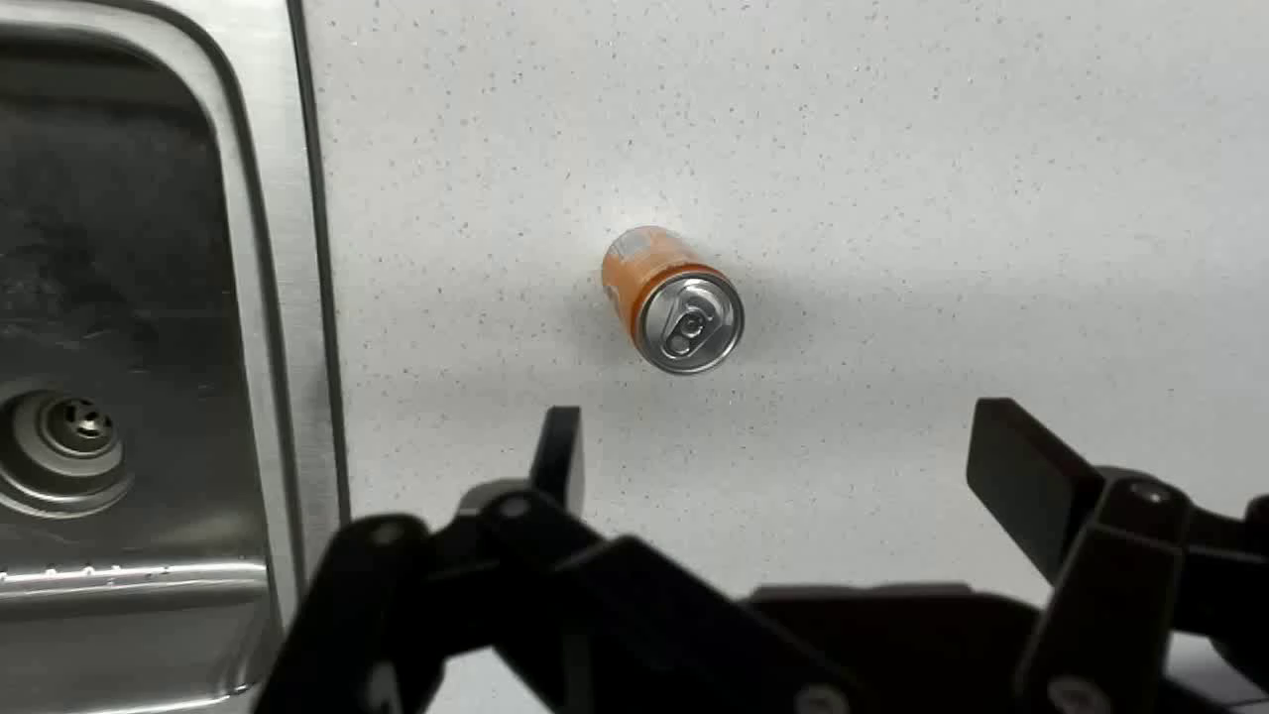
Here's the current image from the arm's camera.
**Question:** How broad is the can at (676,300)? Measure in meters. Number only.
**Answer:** 0.052

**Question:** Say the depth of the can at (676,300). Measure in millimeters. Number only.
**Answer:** 342

